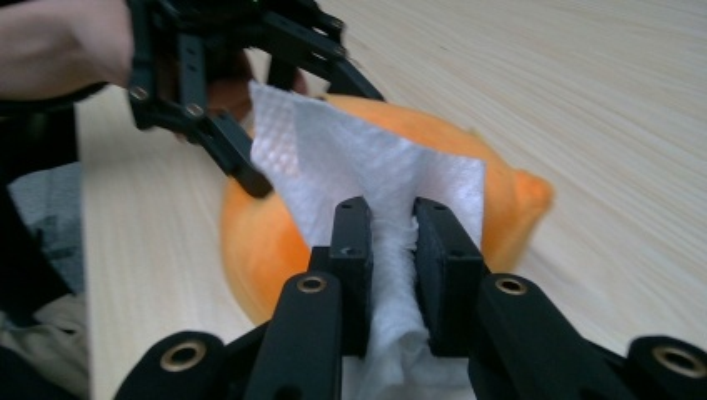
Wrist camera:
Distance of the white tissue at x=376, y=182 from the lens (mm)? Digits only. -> 110
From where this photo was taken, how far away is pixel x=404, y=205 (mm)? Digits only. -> 108
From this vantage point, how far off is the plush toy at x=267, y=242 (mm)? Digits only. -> 125
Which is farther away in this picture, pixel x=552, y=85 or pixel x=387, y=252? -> pixel x=552, y=85
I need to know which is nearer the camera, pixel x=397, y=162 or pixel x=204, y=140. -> pixel x=397, y=162
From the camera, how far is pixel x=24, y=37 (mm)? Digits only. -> 209
